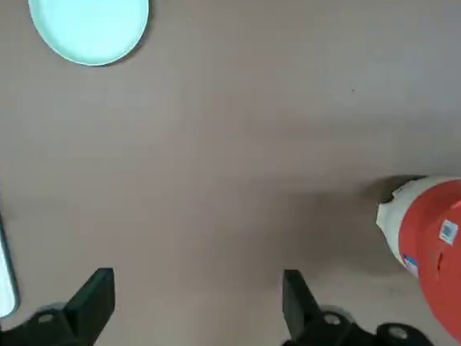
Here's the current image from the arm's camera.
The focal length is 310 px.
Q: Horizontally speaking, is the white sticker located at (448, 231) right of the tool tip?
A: yes
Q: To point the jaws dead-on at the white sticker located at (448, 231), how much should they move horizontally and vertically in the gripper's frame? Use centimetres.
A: It's 30.6 centimetres to the right and 5.4 centimetres down.
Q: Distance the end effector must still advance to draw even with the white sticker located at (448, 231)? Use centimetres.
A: 24.5 centimetres along the approach axis.
